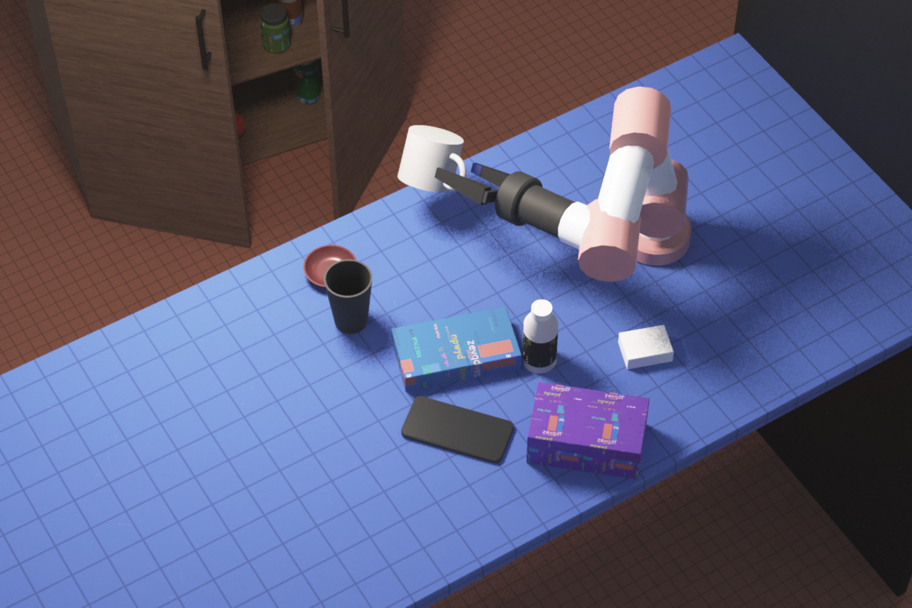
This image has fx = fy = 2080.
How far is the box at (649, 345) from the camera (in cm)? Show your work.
True size: about 7.4 cm
Opposite edges: (621, 351), (670, 342)
Apparent size = sqrt((670 - 621)^2 + (351 - 342)^2) = 50 px
Depth = focal length * true size / apparent size = 2080 * 7.4 / 50 = 307.8 cm
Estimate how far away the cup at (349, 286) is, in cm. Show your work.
True size: about 11.1 cm
Opposite edges: (343, 260), (361, 330)
Apparent size = sqrt((361 - 343)^2 + (330 - 260)^2) = 72 px
Depth = focal length * true size / apparent size = 2080 * 11.1 / 72 = 320.7 cm
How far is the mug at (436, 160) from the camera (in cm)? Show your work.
True size: about 9.9 cm
Opposite edges: (403, 152), (465, 167)
Apparent size = sqrt((465 - 403)^2 + (167 - 152)^2) = 64 px
Depth = focal length * true size / apparent size = 2080 * 9.9 / 64 = 321.8 cm
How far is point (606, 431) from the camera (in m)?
2.932
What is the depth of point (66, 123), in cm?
435.8
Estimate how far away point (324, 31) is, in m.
3.956
